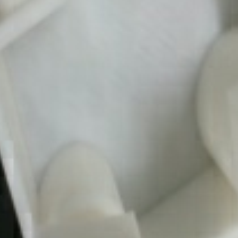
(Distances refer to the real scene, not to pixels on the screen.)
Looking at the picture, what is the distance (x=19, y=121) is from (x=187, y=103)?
0.067 m

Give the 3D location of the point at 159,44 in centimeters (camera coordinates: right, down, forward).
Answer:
(1.6, -1.6, 14.1)

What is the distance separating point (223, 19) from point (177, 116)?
27 millimetres

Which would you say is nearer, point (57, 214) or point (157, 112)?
point (57, 214)

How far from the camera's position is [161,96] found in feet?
0.478

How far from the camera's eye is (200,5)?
143 millimetres

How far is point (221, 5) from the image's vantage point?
14.5 cm

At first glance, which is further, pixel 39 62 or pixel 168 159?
pixel 168 159

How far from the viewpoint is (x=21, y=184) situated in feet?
0.367

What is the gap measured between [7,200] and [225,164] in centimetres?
8.2

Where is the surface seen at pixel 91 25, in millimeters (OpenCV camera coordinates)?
(-10, -20, 133)

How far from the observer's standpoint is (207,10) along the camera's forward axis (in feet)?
0.471

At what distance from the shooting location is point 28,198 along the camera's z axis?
0.116m

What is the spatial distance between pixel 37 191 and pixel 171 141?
0.182 feet

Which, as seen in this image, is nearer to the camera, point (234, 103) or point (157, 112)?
point (234, 103)

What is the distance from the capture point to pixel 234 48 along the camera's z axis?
0.139 m

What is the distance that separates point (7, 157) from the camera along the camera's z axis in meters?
0.108
